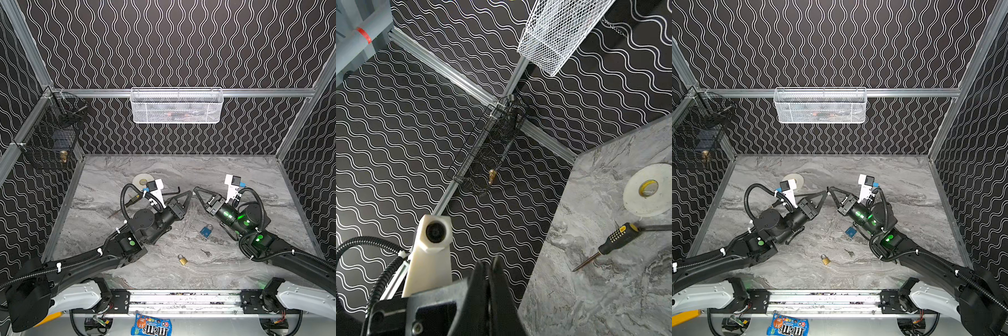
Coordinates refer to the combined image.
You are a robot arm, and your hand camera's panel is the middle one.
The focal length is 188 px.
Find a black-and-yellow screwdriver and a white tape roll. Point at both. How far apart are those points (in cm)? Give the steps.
Black-and-yellow screwdriver: at (613, 241), depth ≈ 40.2 cm
White tape roll: at (651, 189), depth ≈ 40.5 cm
Difference in the image plane ≈ 13.5 cm
Depth difference = 40.5 - 40.2 = 0.3 cm
Total distance = √(difference in the image plane² + depth difference²) = √(13.5² + 0.3²) = 13.5 cm
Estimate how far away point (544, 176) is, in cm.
82.6
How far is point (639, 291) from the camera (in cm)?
33.1
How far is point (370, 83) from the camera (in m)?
0.734
